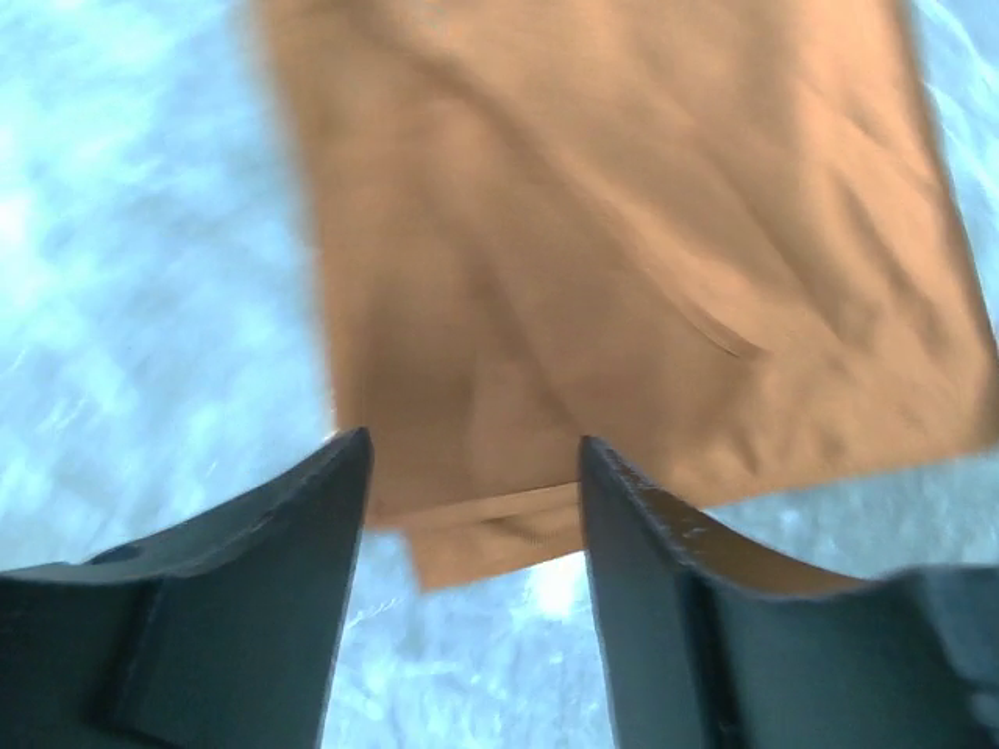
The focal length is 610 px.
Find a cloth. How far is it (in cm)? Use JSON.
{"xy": [657, 227], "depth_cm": 23.5}
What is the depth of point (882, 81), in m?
0.24
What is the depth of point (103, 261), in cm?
21.8
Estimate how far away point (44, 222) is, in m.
0.21
